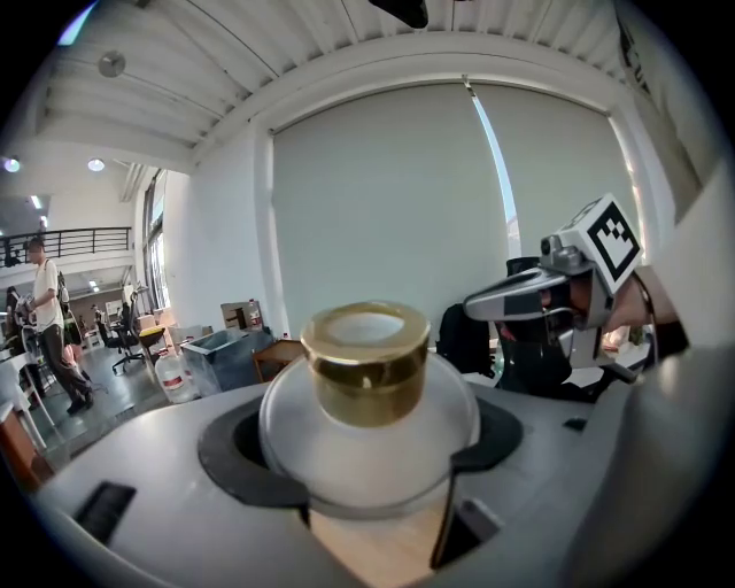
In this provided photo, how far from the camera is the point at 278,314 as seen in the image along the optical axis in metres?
1.326

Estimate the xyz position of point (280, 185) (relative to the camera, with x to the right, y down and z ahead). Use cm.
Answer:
(-75.1, -93.9, 126.2)

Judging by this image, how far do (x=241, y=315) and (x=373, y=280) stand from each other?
1.095 metres

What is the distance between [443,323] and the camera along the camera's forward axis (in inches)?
42.16

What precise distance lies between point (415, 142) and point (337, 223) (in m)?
0.823

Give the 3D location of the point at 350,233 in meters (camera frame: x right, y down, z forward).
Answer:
(-0.123, -0.432, 1.194)

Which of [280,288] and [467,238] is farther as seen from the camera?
[280,288]

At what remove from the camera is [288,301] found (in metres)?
1.393

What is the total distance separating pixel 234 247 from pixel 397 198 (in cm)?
137.1

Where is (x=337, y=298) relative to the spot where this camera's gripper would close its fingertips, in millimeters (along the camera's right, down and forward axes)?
(-242, -25, 1182)

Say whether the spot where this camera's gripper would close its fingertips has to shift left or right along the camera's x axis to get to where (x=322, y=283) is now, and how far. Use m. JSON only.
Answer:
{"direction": "left", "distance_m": 0.359}

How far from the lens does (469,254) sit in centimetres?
104.1

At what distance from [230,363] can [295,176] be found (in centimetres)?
147.6

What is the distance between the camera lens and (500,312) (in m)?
0.149

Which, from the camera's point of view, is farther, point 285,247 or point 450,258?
point 285,247

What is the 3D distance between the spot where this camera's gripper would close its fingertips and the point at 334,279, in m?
1.202

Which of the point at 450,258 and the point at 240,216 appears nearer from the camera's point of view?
the point at 450,258

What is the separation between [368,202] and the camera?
3.716 feet

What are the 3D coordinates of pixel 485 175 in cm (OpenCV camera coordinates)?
(80.0, -81.7, 91.8)

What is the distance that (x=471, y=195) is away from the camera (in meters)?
0.972

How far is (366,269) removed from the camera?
47.59 inches

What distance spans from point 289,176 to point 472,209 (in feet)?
4.729

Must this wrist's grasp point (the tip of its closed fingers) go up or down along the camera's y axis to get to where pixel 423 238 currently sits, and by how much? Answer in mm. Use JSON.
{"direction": "up", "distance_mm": 426}

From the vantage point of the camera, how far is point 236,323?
1.235m

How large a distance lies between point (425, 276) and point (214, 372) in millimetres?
1451
